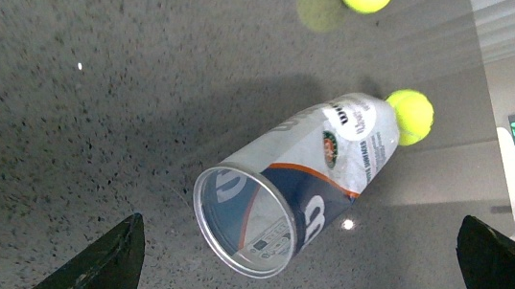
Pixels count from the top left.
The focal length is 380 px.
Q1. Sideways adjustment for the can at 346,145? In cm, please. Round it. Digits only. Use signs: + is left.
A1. -5

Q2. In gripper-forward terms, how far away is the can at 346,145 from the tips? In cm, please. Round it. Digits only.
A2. 17

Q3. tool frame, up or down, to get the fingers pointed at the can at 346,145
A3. down

